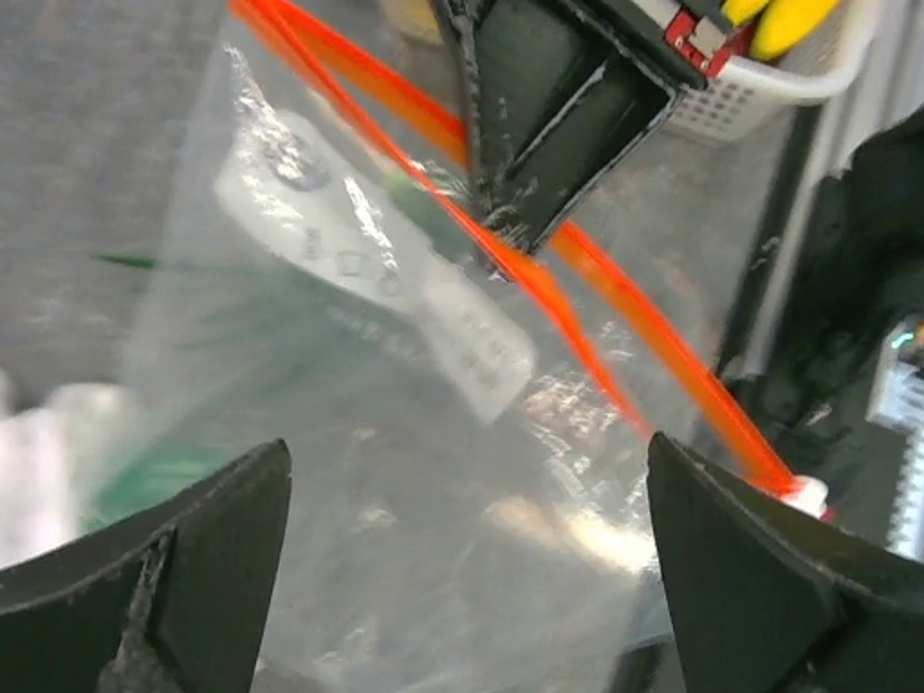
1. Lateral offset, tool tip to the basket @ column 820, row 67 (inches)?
8.3 inches to the right, roughly.
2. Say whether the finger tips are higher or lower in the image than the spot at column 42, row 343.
In the image, the finger tips appear lower than the spot at column 42, row 343.
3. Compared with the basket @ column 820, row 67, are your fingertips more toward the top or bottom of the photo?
The fingertips are closer to the bottom edge than the basket @ column 820, row 67.
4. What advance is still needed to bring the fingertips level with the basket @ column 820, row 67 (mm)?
Still 329 millimetres.
